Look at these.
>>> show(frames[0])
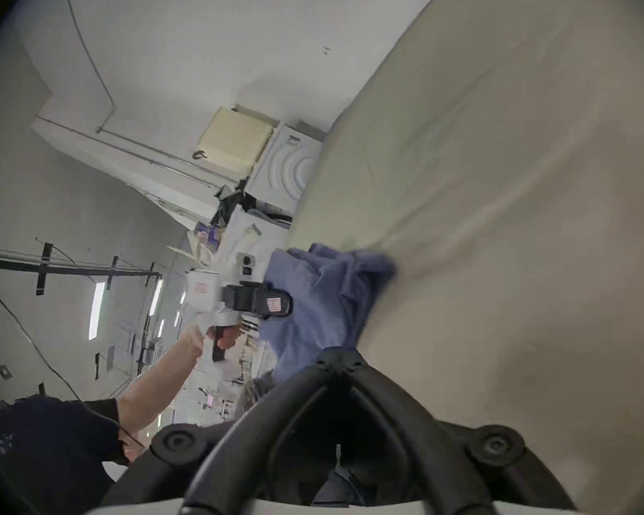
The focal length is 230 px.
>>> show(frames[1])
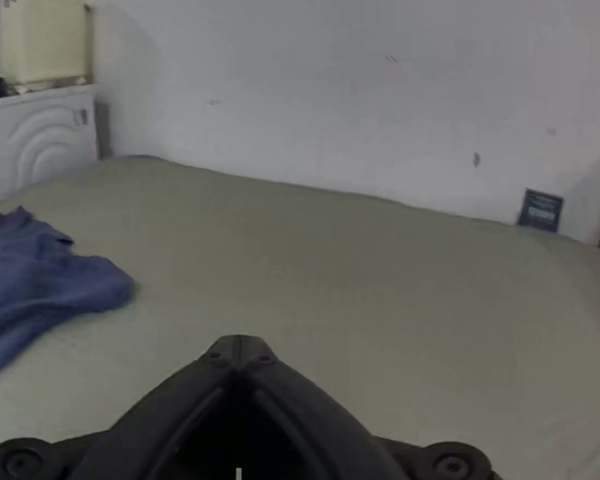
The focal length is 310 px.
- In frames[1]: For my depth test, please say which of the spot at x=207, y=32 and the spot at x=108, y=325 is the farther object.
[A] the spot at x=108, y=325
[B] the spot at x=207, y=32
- B
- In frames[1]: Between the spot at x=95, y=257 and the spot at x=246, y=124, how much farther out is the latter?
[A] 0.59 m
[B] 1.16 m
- A
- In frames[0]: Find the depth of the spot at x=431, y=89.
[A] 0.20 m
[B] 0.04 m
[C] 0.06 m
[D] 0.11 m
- A
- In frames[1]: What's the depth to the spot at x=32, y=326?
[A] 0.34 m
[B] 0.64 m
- A
